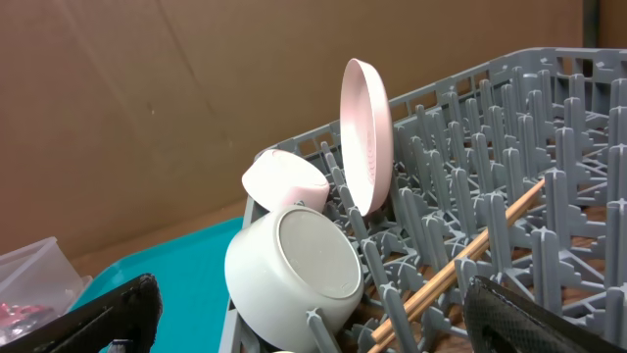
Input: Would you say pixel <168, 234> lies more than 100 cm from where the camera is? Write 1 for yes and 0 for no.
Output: 0
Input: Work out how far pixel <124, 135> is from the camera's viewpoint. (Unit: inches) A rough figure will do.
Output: 23 in.
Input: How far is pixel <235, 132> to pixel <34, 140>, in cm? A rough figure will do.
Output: 38 cm.
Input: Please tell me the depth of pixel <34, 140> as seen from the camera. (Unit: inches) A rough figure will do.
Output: 23 in.
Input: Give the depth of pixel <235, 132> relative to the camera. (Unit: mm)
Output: 599 mm.
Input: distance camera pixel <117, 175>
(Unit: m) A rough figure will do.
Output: 0.63 m.
